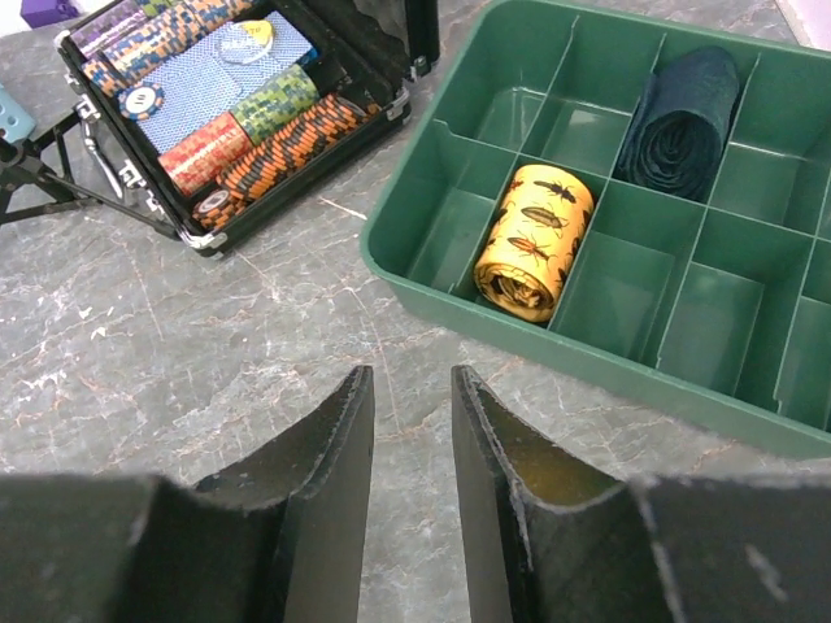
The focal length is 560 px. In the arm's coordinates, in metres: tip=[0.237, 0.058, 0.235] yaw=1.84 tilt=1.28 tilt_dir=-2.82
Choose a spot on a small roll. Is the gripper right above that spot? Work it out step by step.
Small roll: pixel (544, 213)
Going straight down, the gripper lands at: (470, 473)
Gap right in the image ≈ 0.054 m
Gap up in the image ≈ 0.138 m
Image right, in the arm's axes = (cos(yaw), sin(yaw)) = (cos(1.84), sin(1.84)) = (-0.266, 0.964)
Image up, in the arm's axes = (-sin(yaw), cos(yaw)) = (-0.964, -0.266)
Move = gap right · image right + gap up · image up = 0.054 · (-0.266, 0.964) + 0.138 · (-0.964, -0.266) = (-0.147, 0.015) m
Target = tip + move = (0.237, 0.058) + (-0.147, 0.015) = (0.090, 0.073) m
Length of the move = √((-0.147)² + 0.015²) = 0.148 m
Lined up (within 0.02 m)? 0.148 ≥ 0.02, so no
